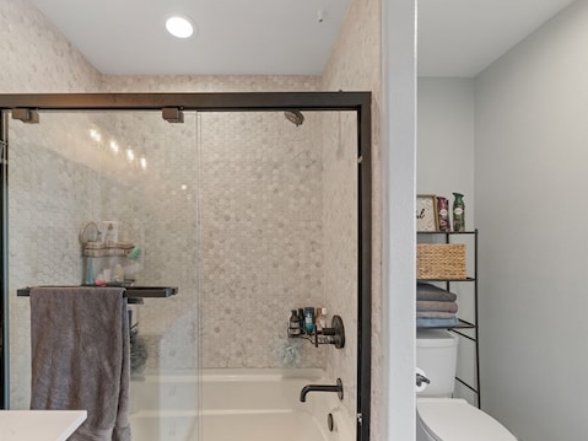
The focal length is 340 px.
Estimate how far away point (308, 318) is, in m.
2.137
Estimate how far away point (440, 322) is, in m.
1.950
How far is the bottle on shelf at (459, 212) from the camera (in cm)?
219.3
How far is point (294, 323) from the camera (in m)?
2.154
